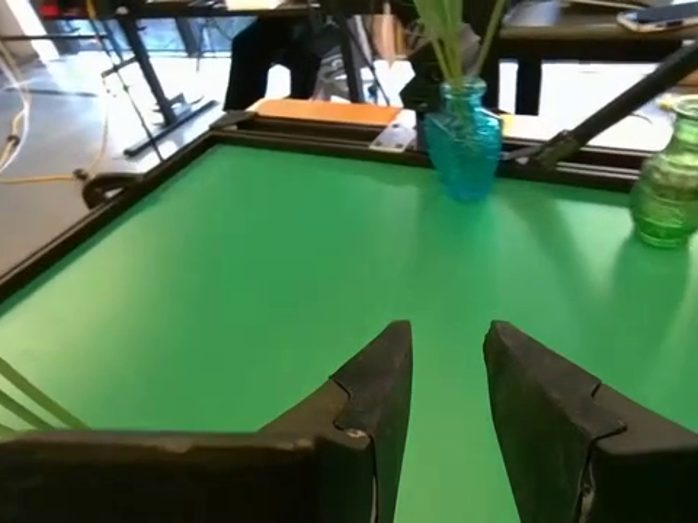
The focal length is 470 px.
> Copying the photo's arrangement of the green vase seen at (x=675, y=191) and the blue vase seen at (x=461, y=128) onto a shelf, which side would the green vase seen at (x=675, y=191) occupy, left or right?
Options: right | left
right
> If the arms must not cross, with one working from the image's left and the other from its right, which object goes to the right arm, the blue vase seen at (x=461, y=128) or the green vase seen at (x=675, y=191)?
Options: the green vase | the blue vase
the green vase
